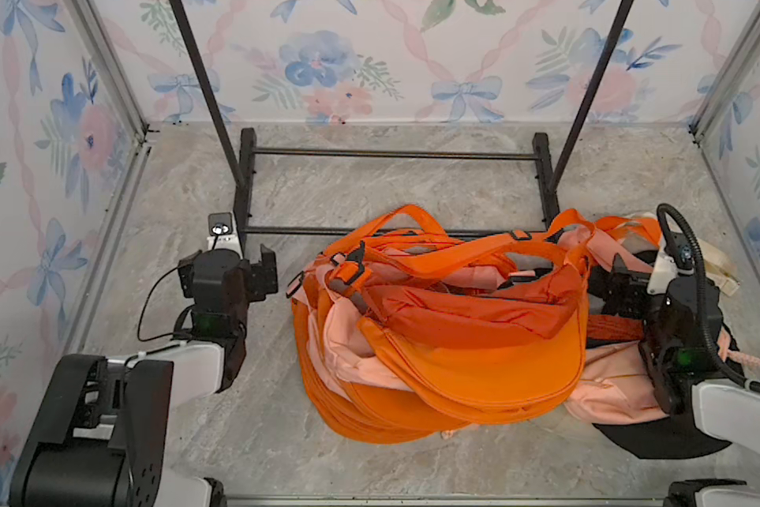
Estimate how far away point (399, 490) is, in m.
0.806
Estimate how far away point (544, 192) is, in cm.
110.8
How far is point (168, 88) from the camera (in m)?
1.201
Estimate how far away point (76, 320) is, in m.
1.011
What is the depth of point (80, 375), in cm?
48.3
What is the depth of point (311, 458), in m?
0.831
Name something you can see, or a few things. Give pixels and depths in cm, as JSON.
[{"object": "orange sling bag", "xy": [350, 417], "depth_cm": 83.2}, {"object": "black metal garment rack", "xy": [282, 184], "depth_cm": 113.9}]
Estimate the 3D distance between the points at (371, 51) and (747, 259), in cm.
80.2
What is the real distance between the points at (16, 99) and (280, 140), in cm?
47.7
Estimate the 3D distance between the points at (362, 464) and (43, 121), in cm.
72.5
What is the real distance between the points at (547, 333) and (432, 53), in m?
0.616
